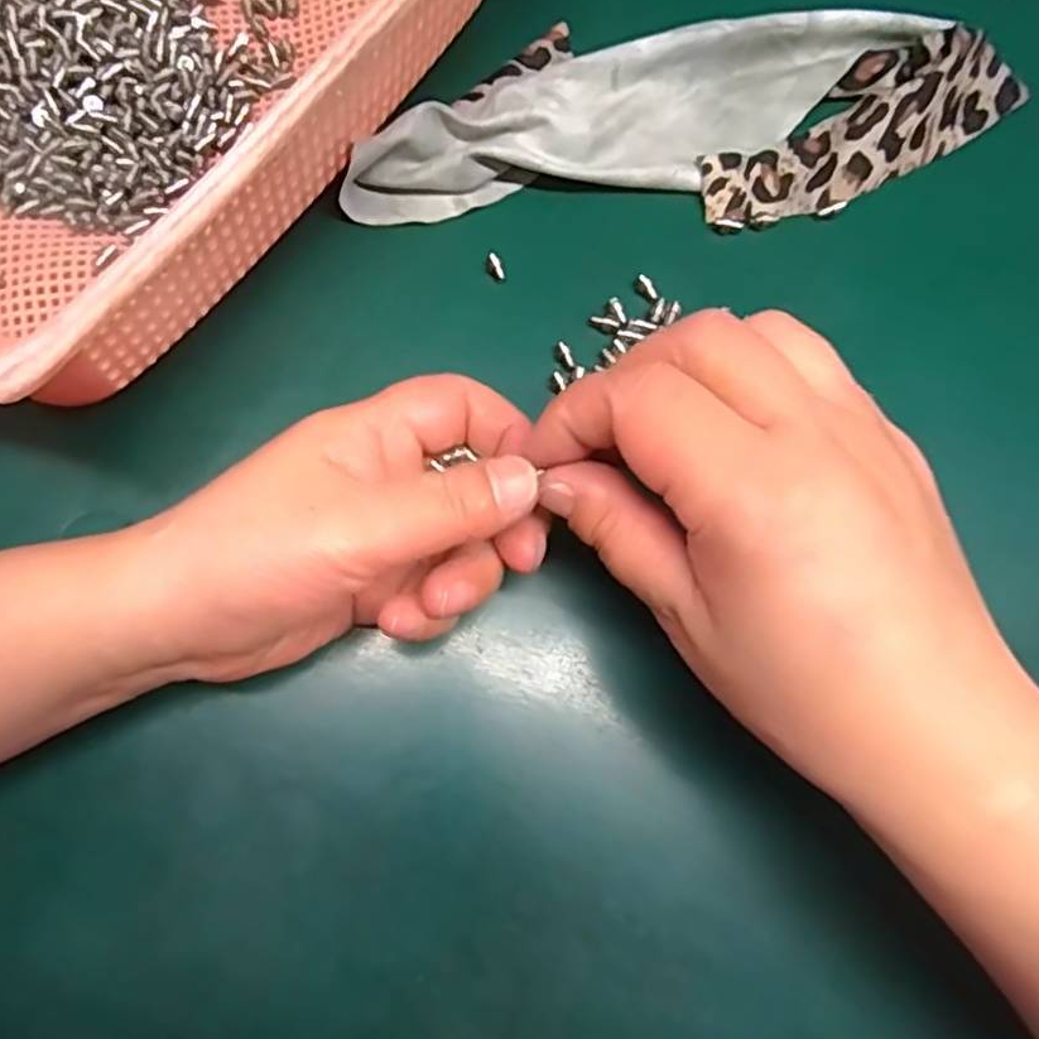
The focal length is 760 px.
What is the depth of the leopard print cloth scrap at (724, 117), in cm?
27.9
